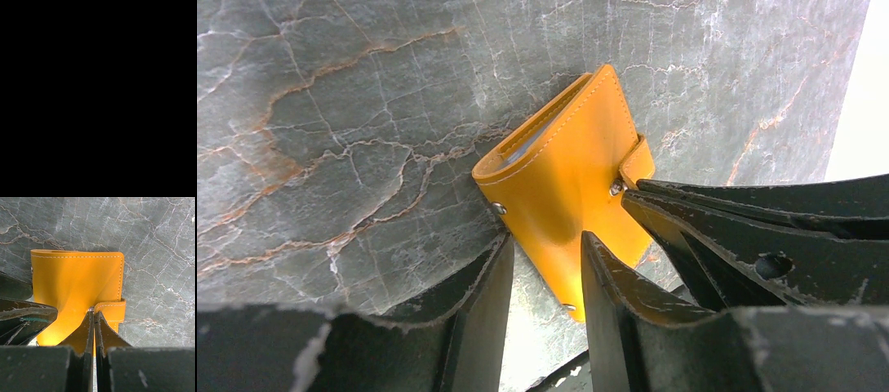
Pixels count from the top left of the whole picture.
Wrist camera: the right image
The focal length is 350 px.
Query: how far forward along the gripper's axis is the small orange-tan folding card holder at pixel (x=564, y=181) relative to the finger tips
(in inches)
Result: 0.5 inches.
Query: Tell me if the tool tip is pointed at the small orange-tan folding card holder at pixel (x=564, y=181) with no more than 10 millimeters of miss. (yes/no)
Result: No.
